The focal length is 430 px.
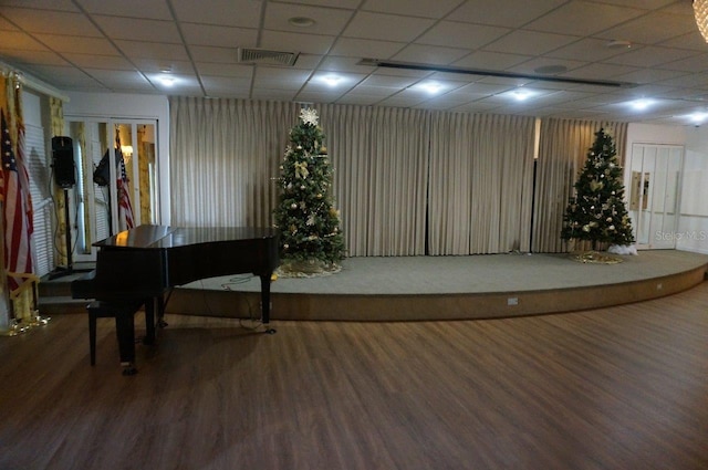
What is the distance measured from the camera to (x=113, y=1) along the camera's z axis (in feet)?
9.99

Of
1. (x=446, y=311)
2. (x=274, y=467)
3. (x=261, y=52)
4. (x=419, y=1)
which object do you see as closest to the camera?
(x=274, y=467)

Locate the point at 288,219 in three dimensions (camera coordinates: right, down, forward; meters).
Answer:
(-0.89, -0.21, 5.86)

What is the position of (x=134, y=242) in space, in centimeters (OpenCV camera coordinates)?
(-193, 7, 381)

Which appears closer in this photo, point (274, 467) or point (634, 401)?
point (274, 467)

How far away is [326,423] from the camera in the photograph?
112 inches

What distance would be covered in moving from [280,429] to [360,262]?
14.2ft

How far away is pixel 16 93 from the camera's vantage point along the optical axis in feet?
14.6

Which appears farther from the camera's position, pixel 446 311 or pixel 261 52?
pixel 446 311

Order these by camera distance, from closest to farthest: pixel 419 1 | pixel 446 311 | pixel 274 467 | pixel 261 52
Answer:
pixel 274 467
pixel 419 1
pixel 261 52
pixel 446 311

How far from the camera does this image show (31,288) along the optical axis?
4.73 m

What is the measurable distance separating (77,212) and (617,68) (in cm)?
722

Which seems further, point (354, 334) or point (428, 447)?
point (354, 334)

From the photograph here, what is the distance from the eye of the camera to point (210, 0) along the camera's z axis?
3.03 m

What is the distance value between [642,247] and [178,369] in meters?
9.37

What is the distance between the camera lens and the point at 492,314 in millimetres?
5223

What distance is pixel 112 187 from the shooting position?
21.5 ft

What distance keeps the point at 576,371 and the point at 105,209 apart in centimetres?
675

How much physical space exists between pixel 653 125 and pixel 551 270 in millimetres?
4637

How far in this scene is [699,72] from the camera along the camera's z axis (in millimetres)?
4727

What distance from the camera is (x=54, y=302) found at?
5.11m

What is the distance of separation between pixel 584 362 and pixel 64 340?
16.2 ft

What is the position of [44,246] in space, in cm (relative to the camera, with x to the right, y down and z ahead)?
(-393, 14, 552)
